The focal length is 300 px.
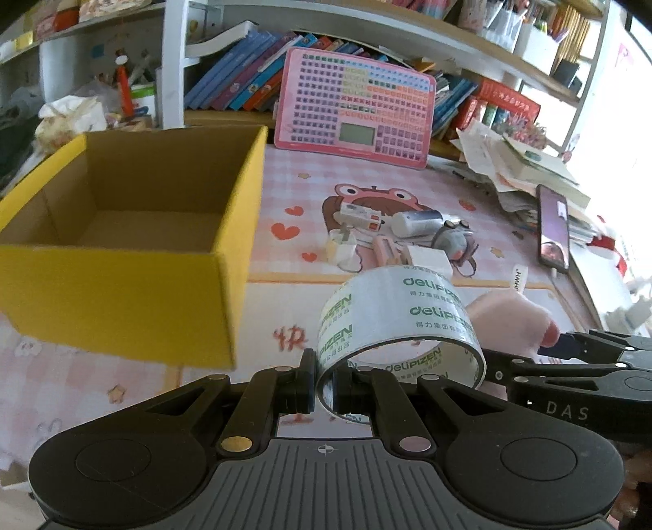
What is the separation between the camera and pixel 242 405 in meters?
0.07

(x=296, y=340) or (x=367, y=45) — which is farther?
(x=367, y=45)

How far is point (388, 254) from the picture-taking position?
1.100 ft

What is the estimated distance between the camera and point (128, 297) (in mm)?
149

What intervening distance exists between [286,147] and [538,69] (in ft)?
1.97

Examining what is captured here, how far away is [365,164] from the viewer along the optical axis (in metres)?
0.55

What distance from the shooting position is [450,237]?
352 mm

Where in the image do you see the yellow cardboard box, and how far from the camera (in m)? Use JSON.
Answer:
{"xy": [122, 228], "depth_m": 0.308}

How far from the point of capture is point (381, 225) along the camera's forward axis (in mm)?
403

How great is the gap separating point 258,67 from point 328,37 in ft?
0.52

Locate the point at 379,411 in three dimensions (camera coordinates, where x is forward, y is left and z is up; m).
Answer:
(0.074, -0.014, -0.034)

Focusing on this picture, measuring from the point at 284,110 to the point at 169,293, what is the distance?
0.48 m

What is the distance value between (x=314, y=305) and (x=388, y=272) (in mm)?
158

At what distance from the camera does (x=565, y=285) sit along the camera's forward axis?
40.4 cm

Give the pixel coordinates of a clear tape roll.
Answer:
(397, 322)

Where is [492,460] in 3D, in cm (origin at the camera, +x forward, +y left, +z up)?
(4.9, -3.5, -3.7)

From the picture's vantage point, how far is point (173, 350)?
192 millimetres

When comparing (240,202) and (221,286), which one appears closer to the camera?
(221,286)

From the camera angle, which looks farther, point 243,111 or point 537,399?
point 243,111
